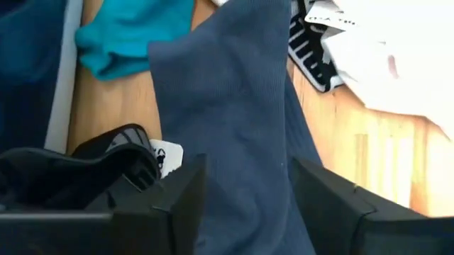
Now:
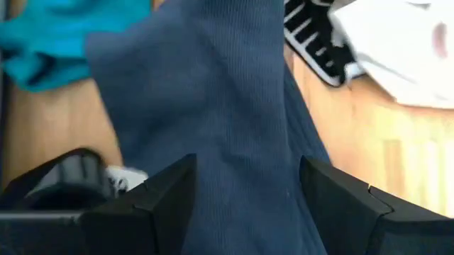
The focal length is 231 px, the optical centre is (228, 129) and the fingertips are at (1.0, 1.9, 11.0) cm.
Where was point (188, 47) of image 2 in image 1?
[218, 56]
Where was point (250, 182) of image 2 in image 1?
[255, 156]
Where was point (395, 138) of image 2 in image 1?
[364, 133]
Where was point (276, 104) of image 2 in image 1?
[278, 102]
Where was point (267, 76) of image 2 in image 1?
[273, 80]
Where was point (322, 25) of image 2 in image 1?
[316, 47]
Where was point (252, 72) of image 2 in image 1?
[263, 77]
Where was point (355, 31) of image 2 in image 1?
[340, 54]
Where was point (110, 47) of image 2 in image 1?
[163, 53]
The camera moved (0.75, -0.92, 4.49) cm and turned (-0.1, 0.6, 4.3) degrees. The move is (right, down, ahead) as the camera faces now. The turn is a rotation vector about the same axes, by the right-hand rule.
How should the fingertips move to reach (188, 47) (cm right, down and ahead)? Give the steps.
In image 1: (218, 56)
Lens distortion: small
With the camera's turn undone = (218, 56) rotated by (0.1, -0.6, -4.3) degrees = (210, 57)
Disparity in x = 210 − 188 = 22 px
Pixels from centre = 210 − 228 = -18 px
Depth = (focal length × move right − pixels from centre × move ahead) ÷ disparity = (231 × 0.75 − (-18) × 4.49) ÷ 22 = (173.25 − (-80.82)) ÷ 22 = 254.07 ÷ 22 = 11.5 cm
Right of the camera = (x − centre x) × depth ÷ focal length = (188 − 228) × 11.5 ÷ 231 = -2.0 cm
Down from the camera = (y − centre y) × depth ÷ focal length = (47 − 129) × 11.5 ÷ 231 = -4.1 cm
From the fingertips = (right, down, depth) − fingertips = (-2.0, -4.1, 11.5) − (1.0, 1.9, 11.0) = (-3.0, -6.0, 0.5) cm
Would the fingertips close on that exact spot? no
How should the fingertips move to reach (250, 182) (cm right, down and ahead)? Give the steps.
In image 1: (255, 156)
Lens distortion: small
With the camera's turn undone = (255, 156) rotated by (0.1, -0.6, -4.3) degrees = (254, 154)
Disparity in y = 154 − 182 = -28 px
Pixels from centre = 154 − 129 = 25 px
Depth = (focal length × move down − pixels from centre × move ahead) ÷ disparity = (231 × (-0.92) − 25 × 4.49) ÷ (-28) = (-212.52 − 112.25) ÷ (-28) = -324.77 ÷ (-28) = 11.6 cm
Right of the camera = (x − centre x) × depth ÷ focal length = (250 − 228) × 11.6 ÷ 231 = 1.1 cm
Down from the camera = (y − centre y) × depth ÷ focal length = (182 − 129) × 11.6 ÷ 231 = 2.7 cm
From the fingertips = (right, down, depth) − fingertips = (1.1, 2.7, 11.6) − (1.0, 1.9, 11.0) = (0.1, 0.8, 0.6) cm
Would the fingertips close on that exact spot? yes
